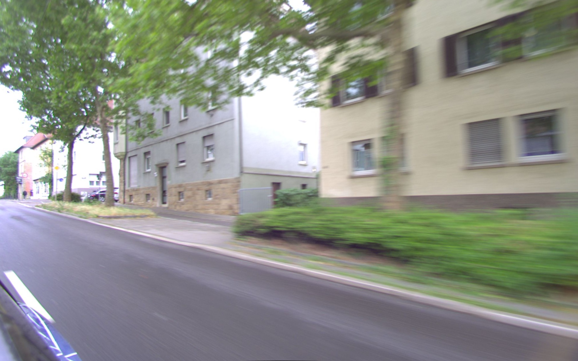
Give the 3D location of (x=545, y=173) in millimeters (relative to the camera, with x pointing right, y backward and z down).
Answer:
(7208, -8285, -160)

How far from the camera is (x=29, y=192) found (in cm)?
6279

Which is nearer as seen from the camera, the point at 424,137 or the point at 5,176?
the point at 424,137

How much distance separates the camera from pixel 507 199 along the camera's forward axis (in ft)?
28.9

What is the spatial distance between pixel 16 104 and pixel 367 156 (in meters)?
22.1

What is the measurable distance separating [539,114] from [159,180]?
22.5 m

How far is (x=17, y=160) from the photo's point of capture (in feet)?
234

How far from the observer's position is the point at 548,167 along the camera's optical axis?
8252 millimetres

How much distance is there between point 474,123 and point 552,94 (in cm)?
192

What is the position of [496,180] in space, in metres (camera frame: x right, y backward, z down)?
(6.36, -9.02, 0.02)

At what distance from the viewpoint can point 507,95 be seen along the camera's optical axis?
892 cm

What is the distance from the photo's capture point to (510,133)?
8.83 meters

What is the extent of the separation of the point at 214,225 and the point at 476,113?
10.2 meters

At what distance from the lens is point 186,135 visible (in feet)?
67.6

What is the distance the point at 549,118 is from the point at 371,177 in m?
5.42

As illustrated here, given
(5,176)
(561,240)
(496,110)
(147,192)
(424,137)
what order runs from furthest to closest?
(5,176)
(147,192)
(424,137)
(496,110)
(561,240)

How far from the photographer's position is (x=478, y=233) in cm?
410

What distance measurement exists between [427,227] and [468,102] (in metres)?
6.98

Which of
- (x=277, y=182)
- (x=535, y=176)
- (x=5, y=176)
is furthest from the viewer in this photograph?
(x=5, y=176)

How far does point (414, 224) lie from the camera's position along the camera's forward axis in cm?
486

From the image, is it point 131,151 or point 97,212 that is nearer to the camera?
point 97,212

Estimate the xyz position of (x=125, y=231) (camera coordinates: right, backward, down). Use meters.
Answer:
(-5.29, -10.01, 1.67)

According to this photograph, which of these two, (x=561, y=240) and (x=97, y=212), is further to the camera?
(x=97, y=212)
